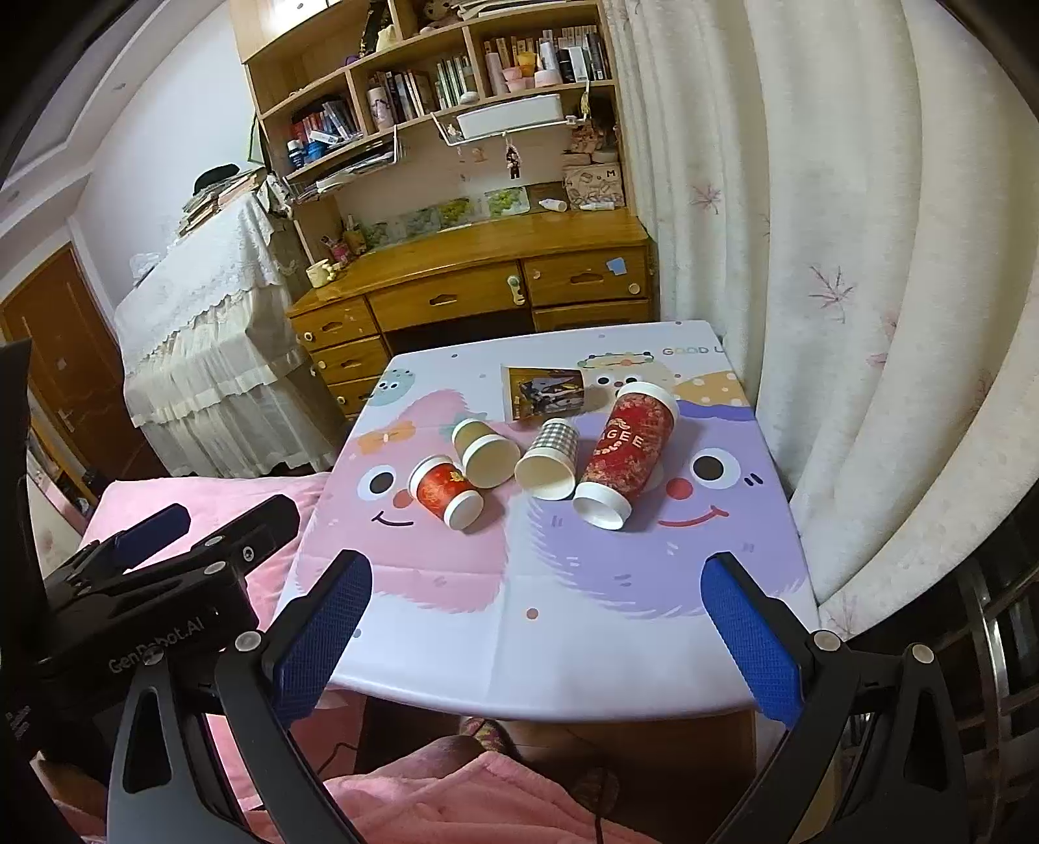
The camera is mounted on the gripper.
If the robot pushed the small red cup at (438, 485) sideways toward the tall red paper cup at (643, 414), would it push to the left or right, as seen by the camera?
right
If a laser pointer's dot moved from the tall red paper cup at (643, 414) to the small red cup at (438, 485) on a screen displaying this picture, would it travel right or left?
left
